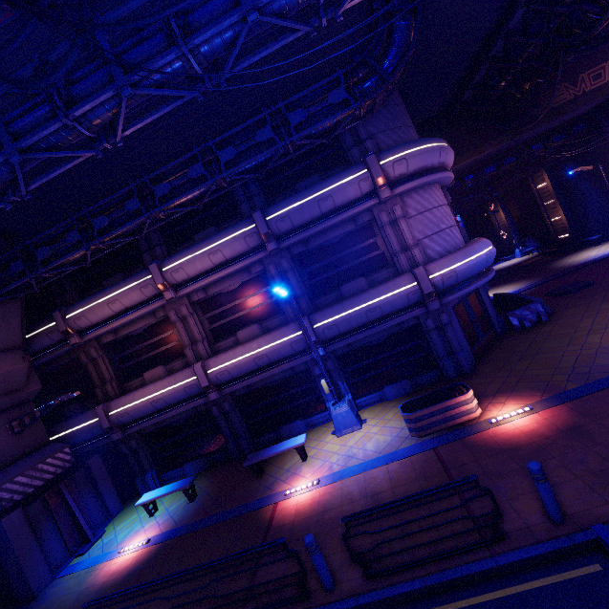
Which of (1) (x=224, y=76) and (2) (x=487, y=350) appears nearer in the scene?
(1) (x=224, y=76)

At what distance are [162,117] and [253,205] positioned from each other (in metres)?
4.36

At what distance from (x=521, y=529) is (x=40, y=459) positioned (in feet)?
52.8

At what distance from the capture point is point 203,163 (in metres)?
10.2

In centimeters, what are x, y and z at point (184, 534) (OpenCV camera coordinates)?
(-387, 741, 985)

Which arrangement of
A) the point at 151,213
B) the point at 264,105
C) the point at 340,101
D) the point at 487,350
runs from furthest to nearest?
the point at 487,350 > the point at 264,105 > the point at 151,213 > the point at 340,101

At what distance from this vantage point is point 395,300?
1177cm

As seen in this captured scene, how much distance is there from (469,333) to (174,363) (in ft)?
43.8

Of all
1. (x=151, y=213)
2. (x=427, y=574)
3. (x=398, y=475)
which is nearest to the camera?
(x=427, y=574)

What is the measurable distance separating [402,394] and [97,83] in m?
13.3

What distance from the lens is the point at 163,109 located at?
6.24 m

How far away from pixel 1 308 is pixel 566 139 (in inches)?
1354

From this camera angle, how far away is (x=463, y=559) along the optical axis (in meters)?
5.41

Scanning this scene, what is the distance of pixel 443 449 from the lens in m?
8.47

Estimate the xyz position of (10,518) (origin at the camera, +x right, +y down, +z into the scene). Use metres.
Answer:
(-9.73, 7.11, 10.18)

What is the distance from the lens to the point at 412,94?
15444 mm

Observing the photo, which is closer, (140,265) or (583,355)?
(583,355)

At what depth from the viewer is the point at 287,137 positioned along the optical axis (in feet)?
31.0

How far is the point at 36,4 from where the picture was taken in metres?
4.71

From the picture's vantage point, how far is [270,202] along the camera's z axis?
1319cm

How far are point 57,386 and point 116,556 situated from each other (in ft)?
29.5

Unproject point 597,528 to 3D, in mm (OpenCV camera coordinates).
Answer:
(4751, 3632, 4958)
